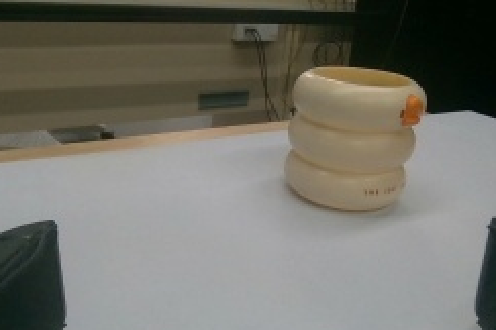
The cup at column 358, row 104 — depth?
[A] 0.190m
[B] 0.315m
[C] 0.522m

[B]

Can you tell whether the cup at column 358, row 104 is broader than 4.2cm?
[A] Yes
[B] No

[A]

